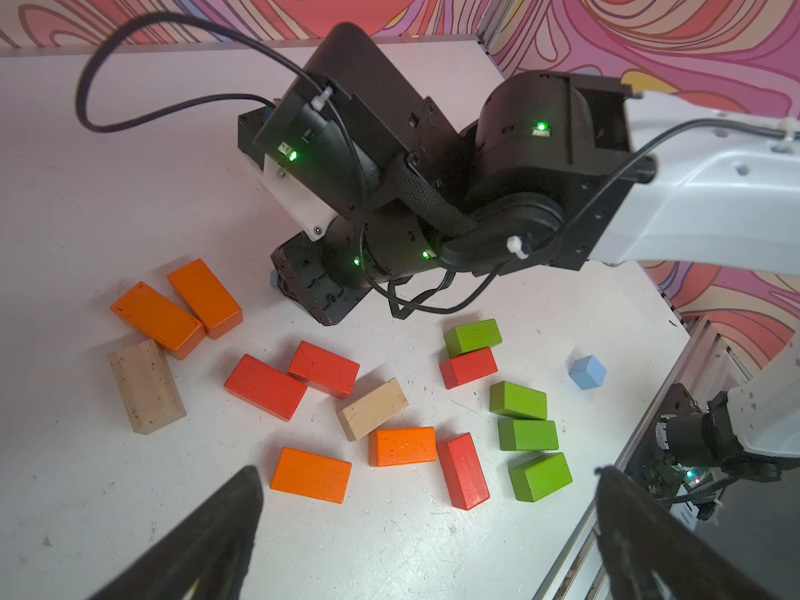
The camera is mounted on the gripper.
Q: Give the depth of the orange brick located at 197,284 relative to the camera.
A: That's 29.3cm.
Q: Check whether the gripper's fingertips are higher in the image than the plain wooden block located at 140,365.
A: No.
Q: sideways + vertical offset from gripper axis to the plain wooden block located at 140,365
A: The in-plane displacement from the gripper axis to the plain wooden block located at 140,365 amounts to 21.5cm left and 7.2cm down.
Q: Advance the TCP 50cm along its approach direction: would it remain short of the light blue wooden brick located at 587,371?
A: No.
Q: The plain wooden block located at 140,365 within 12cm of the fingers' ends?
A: No.
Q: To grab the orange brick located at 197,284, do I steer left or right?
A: My answer: left.
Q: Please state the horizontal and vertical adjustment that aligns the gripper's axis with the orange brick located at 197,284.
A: In the tool frame, pointing the fingers straight at the orange brick located at 197,284 calls for a shift of 19.8cm left and 3.7cm down.
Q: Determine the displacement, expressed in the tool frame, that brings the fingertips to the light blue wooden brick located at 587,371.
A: It's 21.4cm right, 19.5cm down and 28.7cm forward in the gripper's frame.
